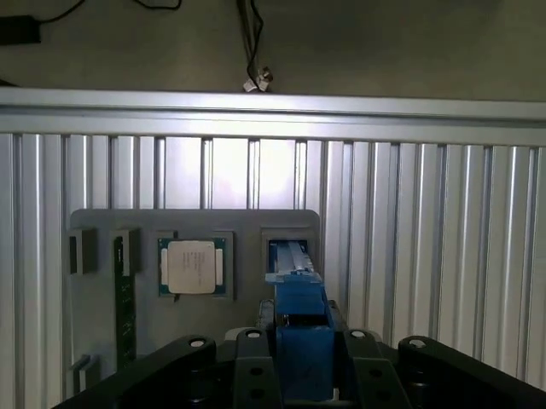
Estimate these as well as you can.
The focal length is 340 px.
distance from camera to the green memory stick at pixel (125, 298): 10.4 inches
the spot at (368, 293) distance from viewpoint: 11.3 inches
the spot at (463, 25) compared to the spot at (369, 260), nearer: the spot at (369, 260)
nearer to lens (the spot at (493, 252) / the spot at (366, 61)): the spot at (493, 252)
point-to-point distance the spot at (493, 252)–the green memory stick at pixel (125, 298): 12.2 inches
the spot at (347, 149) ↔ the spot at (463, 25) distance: 44.8 inches
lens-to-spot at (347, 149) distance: 11.2 inches
